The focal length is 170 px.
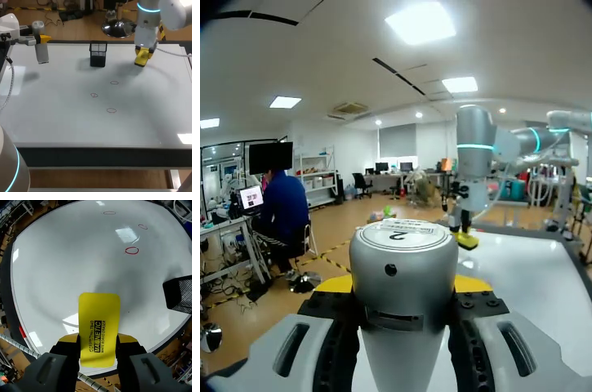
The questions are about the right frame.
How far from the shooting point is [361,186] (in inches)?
218.96

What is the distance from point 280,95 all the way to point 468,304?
3.784 metres

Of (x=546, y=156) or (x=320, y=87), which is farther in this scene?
(x=320, y=87)

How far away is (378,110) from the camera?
14.358 ft

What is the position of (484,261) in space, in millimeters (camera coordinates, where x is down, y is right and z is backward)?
(204, 273, -459)

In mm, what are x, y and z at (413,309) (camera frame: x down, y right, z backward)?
(48, 7, -62)

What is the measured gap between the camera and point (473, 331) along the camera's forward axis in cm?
4.5

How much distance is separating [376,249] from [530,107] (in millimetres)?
4650

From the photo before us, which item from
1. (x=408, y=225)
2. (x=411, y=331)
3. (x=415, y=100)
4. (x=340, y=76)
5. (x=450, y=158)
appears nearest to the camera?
(x=411, y=331)

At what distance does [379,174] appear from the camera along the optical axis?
18.558ft

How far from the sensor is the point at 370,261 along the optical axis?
0.065 m

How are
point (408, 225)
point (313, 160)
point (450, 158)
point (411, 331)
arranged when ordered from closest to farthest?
point (411, 331)
point (408, 225)
point (313, 160)
point (450, 158)

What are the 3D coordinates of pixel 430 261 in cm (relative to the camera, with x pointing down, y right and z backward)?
(2.5, 1.3, -6.2)

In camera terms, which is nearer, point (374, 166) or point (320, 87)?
point (320, 87)

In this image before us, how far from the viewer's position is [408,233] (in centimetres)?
7.7

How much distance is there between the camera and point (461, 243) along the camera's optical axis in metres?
0.470

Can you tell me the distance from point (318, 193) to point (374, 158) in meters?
2.463

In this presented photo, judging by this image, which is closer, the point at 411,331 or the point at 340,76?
the point at 411,331

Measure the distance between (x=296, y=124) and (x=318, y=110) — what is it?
91.8cm

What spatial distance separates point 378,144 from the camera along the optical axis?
239.97 inches

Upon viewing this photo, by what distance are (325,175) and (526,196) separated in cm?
482.7

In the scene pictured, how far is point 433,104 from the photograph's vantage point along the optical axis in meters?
3.694

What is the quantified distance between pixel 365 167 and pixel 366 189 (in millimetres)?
804
